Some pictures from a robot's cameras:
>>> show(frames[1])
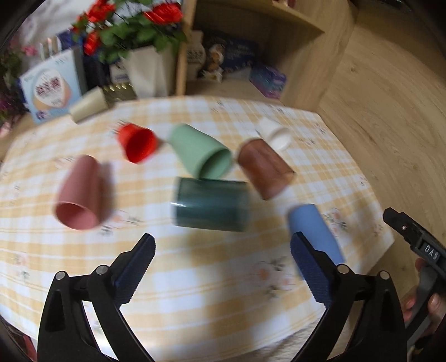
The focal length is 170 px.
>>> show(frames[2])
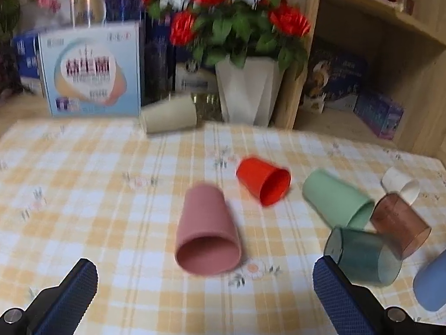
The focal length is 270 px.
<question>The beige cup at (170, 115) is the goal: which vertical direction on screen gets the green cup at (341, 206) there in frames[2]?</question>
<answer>Up.</answer>
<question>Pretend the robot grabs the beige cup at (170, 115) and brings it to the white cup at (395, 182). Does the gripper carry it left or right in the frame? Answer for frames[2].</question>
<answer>Right.</answer>
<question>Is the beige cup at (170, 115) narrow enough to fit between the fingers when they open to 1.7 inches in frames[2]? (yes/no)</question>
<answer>No.</answer>
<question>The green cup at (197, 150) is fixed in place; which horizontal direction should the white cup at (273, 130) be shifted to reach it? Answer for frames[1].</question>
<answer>Left.</answer>
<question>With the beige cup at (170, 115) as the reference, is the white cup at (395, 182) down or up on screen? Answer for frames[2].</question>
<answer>Down.</answer>
